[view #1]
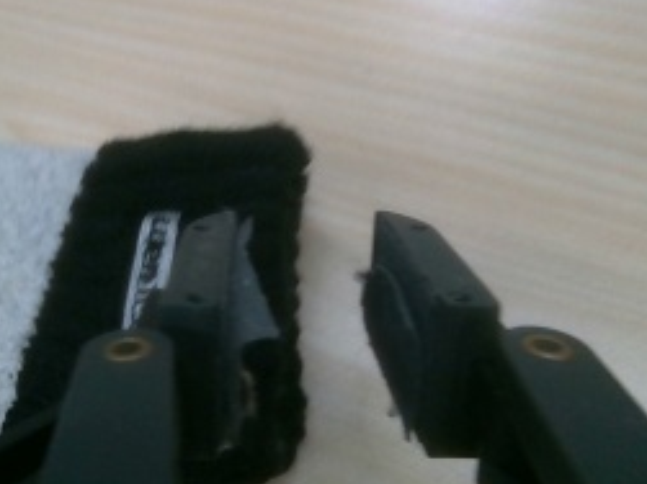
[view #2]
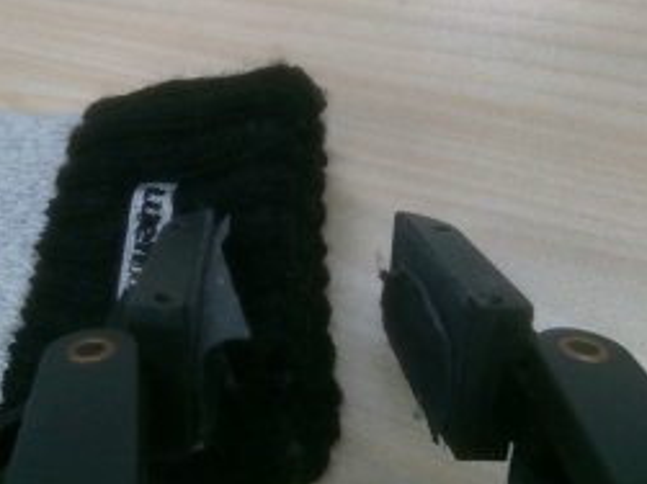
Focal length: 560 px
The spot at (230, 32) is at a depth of 0.170m.
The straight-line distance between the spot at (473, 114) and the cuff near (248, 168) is 0.072m.
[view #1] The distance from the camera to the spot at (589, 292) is 0.161m.
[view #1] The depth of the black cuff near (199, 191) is 0.155m.
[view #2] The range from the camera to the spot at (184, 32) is 0.172m.
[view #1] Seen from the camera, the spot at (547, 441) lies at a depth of 0.061m.
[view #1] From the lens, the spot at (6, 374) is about 0.151m away.
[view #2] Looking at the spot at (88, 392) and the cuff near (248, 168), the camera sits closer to the spot at (88, 392).
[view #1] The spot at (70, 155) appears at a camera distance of 0.182m.
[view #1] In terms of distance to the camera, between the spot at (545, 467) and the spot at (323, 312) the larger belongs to the spot at (323, 312).
